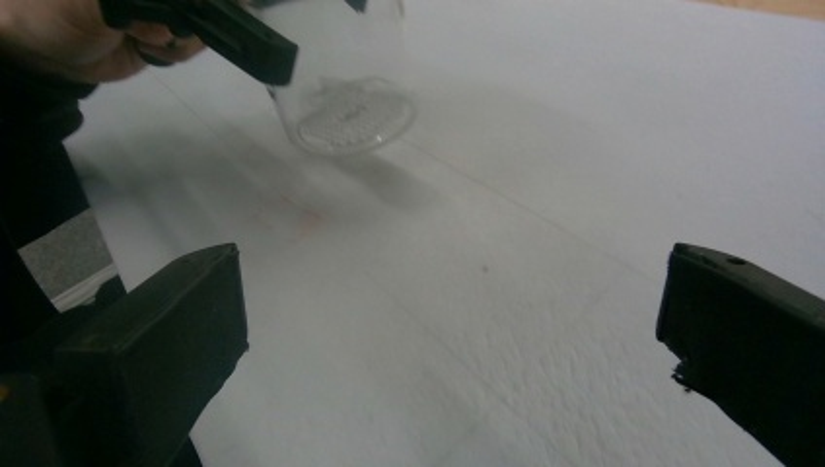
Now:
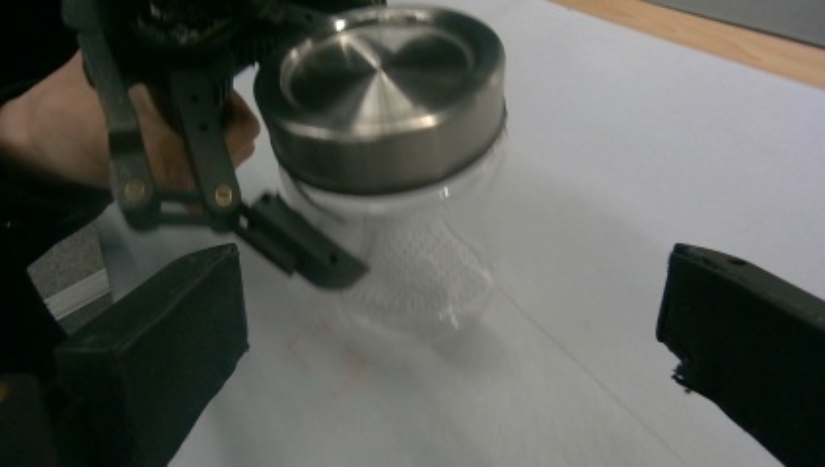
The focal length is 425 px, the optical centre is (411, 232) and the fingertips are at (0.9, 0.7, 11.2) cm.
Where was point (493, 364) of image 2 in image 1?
[427, 202]
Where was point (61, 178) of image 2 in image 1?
[45, 61]
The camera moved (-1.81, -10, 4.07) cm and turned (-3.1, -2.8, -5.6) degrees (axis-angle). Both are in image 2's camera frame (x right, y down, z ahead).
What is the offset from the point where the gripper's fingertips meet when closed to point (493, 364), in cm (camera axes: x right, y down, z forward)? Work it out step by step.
Same point in image 1: (427, 202)
Lens distortion: small
With the camera's turn undone = (427, 202) rotated by (3.1, 2.8, 5.6) degrees = (452, 181)
Disparity in y = 181 − 364 = -183 px
Pixels from centre = 181 − 232 = -51 px
Depth = (focal length × move down − pixels from centre × move ahead) / disparity = (425 × (-10) − (-51) × 4.07) / (-183) = (-4250 − (-207.57)) / (-183) = -4042.43 / (-183) = 22.1 cm
Right of the camera = (x − centre x) × depth / focal length = (493 − 411) × 22.1 / 425 = 4.3 cm
Down from the camera = (y − centre y) × depth / focal length = (364 − 232) × 22.1 / 425 = 6.9 cm
Offset = (right, down, depth) − fingertips = (4.3, 6.9, 22.1) − (0.9, 0.7, 11.2) = (3.4, 6.2, 10.9) cm
Between the fingers? no
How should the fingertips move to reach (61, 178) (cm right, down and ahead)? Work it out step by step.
Same point in image 1: (45, 61)
Lens distortion: small
With the camera's turn undone = (45, 61) rotated by (3.1, 2.8, 5.6) degrees = (90, 7)
Disparity in y = 7 − 178 = -171 px
Pixels from centre = 7 − 232 = -225 px
Depth = (focal length × move down − pixels from centre × move ahead) / disparity = (425 × (-10) − (-225) × 4.07) / (-171) = (-4250 − (-915.75)) / (-171) = -3334.25 / (-171) = 19.5 cm
Right of the camera ≈ -16.3 cm
Down from the camera ≈ -2.6 cm
Offset = (right, down, depth) − fingertips = (-16.3, -2.6, 19.5) − (0.9, 0.7, 11.2) = (-17.2, -3.3, 8.3) cm
Between the fingers? no
